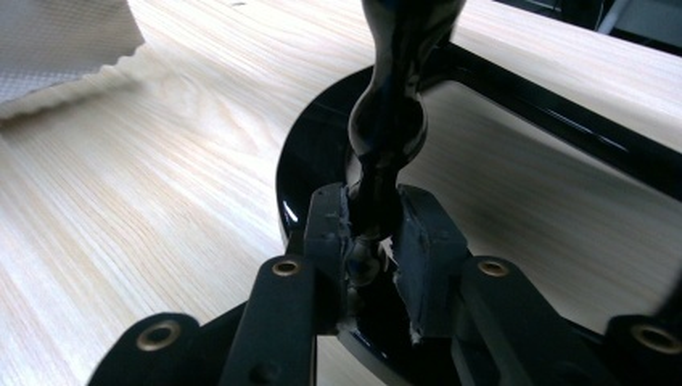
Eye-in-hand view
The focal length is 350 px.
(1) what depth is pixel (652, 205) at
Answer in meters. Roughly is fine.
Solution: 0.21
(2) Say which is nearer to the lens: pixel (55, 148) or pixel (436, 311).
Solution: pixel (436, 311)
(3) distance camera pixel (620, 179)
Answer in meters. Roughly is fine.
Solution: 0.22
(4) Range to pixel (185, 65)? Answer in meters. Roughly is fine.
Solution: 0.28
